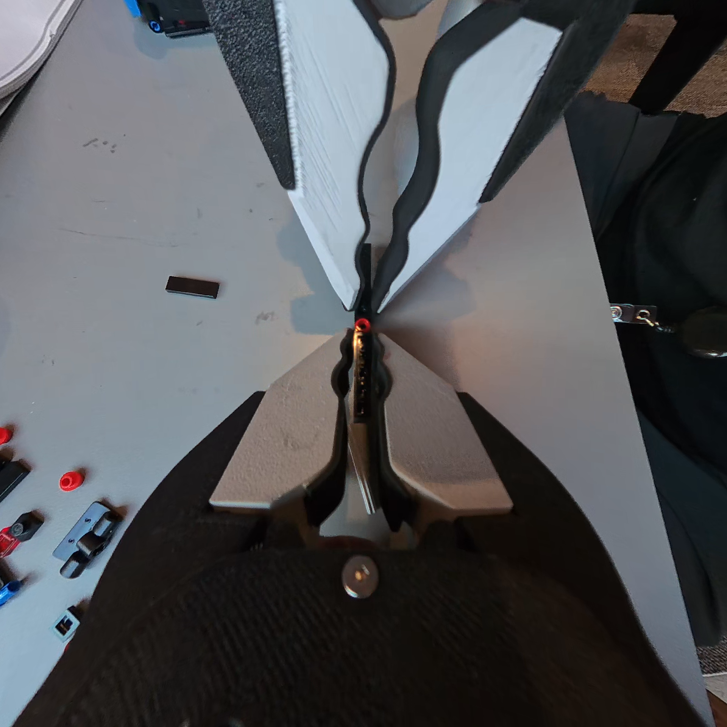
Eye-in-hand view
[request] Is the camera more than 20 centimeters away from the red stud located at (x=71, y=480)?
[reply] No.
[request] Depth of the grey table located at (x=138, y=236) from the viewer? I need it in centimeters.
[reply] 16.1 centimeters.
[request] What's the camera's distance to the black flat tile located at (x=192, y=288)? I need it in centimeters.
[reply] 15.3 centimeters.
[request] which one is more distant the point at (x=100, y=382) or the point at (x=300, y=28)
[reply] The point at (x=100, y=382).
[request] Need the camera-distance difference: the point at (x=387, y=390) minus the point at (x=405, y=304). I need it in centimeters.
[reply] -6.3 centimeters.
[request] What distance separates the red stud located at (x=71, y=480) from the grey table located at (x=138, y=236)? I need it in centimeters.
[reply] 12.1 centimeters.
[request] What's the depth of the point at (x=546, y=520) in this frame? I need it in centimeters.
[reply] 6.2 centimeters.
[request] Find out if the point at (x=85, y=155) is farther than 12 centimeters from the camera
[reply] Yes.
